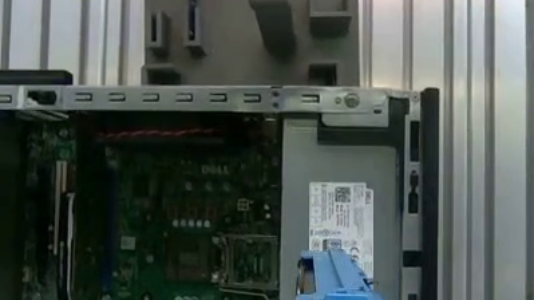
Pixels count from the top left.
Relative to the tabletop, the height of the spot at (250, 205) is one inch.
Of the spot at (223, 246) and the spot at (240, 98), the spot at (223, 246) is lower.
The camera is twenty inches above the tabletop.
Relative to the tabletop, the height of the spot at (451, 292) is zero inches.
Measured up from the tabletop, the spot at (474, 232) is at zero inches.
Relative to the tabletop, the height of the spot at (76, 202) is three inches.
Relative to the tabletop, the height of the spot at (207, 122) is six inches.
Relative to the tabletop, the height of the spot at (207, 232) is one inch.
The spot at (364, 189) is six inches above the tabletop.
